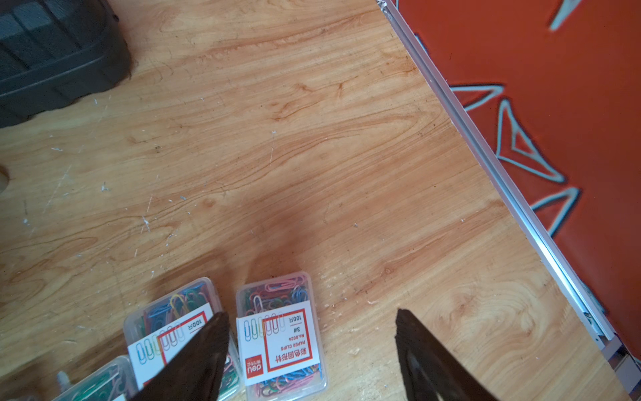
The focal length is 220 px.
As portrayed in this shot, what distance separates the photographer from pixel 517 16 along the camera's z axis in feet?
0.781

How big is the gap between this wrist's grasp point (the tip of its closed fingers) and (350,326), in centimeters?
9.8

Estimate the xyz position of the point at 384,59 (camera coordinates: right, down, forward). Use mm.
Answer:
(82, -147, 260)

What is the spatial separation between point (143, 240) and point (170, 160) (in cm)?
6.3

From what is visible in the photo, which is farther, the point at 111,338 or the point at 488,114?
the point at 488,114

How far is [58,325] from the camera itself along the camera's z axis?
150 mm

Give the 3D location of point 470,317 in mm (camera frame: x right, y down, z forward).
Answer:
(135, 98, 193)

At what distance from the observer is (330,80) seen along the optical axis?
0.240m

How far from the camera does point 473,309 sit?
195mm

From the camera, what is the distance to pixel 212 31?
0.234 m

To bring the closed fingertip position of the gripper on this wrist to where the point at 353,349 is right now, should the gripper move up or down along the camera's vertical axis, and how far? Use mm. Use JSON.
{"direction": "down", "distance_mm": 60}

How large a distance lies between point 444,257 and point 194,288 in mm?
206

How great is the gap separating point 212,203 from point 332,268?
11.2 cm

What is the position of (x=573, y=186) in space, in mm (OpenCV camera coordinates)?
(292, -10, 251)

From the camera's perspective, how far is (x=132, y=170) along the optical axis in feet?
0.606

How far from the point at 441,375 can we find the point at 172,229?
0.188m

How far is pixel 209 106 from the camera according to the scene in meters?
0.211

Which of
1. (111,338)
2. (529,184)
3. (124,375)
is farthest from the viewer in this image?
(529,184)

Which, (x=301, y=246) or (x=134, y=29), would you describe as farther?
(x=134, y=29)

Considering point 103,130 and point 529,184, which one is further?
point 529,184

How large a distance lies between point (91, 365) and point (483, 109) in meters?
0.459

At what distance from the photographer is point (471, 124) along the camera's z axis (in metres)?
0.320

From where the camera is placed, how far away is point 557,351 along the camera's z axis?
0.643 ft

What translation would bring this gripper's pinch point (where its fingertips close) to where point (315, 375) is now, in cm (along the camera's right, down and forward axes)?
(0.0, 5.9, 5.1)

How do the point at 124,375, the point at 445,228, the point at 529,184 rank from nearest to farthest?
the point at 124,375, the point at 445,228, the point at 529,184

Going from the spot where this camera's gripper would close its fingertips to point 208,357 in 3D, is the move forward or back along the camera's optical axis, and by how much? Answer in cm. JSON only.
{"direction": "back", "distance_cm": 1.7}
